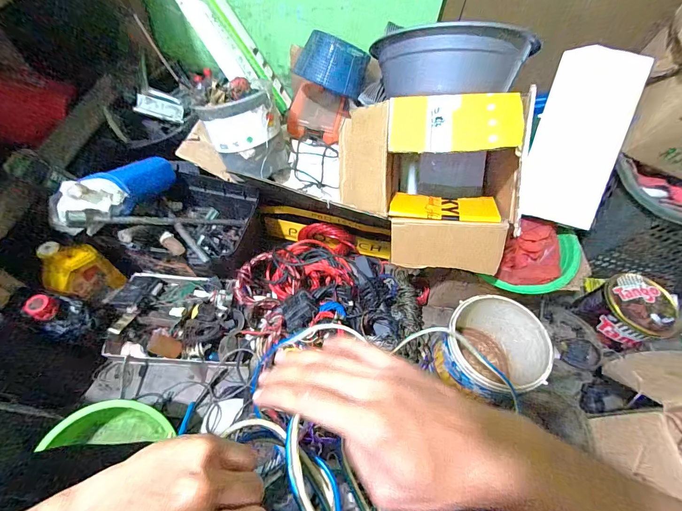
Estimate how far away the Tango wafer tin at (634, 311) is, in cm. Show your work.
Edges: (574, 311), (681, 311)
True size ≈ 25.2 cm
Size in the image = 681 − 574 = 107 px
Focal length ≈ 330 px
Depth = focal length × true size ÷ size in the image = 330 × 25.2 ÷ 107 = 77.7 cm
